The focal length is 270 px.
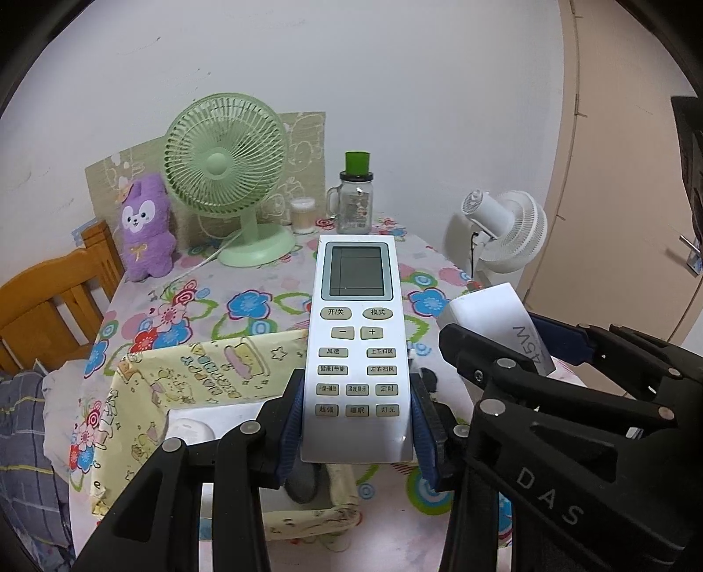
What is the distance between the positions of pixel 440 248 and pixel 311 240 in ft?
1.800

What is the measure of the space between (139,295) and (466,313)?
0.572 metres

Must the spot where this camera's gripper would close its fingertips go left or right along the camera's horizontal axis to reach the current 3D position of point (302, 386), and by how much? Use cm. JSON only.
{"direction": "left", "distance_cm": 2.1}

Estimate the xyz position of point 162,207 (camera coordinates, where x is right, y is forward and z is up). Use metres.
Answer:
(-0.398, 0.430, 0.207)

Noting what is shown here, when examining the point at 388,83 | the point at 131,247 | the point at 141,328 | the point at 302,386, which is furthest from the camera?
the point at 388,83

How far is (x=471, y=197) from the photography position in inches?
28.28

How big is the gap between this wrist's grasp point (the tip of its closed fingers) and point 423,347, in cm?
23.4

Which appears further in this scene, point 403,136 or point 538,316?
point 403,136

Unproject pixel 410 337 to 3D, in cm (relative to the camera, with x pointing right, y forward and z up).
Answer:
(7.6, 35.8, -4.0)

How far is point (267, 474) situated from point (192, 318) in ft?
1.276

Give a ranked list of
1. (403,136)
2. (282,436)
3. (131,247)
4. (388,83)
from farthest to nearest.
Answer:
1. (403,136)
2. (388,83)
3. (131,247)
4. (282,436)

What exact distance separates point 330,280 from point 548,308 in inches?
55.05

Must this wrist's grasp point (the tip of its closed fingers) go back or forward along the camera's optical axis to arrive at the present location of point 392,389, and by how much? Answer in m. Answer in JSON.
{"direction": "back", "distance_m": 0.024}

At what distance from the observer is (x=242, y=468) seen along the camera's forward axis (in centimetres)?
5.9

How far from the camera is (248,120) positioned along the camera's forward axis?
305 millimetres

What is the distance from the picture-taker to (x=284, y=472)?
71mm

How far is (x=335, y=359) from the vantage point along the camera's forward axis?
11.3 cm

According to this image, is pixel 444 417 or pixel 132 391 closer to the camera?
pixel 444 417

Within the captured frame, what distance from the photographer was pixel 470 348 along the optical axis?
0.349 feet

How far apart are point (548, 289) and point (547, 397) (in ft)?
4.538

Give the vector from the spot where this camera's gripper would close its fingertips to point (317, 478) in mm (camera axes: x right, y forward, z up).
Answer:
(-31, 65, -109)

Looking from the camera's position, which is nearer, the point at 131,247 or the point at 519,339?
the point at 519,339

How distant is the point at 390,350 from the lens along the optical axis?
11.5 cm

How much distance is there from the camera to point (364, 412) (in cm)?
10.1

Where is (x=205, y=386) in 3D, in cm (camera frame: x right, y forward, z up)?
(-14.4, 22.6, -7.7)

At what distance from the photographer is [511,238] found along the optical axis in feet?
2.298

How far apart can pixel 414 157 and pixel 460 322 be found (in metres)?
0.716
